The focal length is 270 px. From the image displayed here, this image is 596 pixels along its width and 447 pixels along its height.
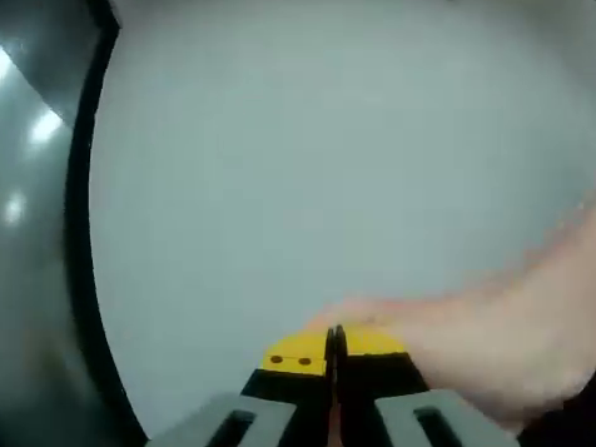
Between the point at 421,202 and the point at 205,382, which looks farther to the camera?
the point at 421,202

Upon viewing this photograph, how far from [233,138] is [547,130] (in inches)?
47.06

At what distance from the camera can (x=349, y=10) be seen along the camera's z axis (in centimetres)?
72.3

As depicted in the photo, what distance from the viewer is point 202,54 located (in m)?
0.62

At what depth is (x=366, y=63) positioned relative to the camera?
0.66m

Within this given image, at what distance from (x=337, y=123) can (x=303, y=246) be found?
302 millimetres

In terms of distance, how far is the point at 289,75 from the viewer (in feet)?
2.04

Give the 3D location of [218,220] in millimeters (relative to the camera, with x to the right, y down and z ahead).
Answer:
(-163, -4, 528)

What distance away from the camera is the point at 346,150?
0.58 meters

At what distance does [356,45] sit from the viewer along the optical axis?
67.2 cm

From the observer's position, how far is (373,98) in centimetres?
62.4

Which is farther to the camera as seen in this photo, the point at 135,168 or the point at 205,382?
the point at 135,168

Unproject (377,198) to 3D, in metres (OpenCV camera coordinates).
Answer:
(0.174, -0.055, 0.563)

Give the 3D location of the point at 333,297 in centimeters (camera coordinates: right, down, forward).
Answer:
(6.9, 14.7, 51.0)

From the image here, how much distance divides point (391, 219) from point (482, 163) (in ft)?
1.19

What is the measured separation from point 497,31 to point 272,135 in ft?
4.54

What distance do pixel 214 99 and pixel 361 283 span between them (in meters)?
0.55

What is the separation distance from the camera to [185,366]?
45.5cm

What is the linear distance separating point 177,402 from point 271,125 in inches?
25.88

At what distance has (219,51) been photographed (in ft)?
2.06

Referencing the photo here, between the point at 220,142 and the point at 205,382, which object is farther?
the point at 220,142
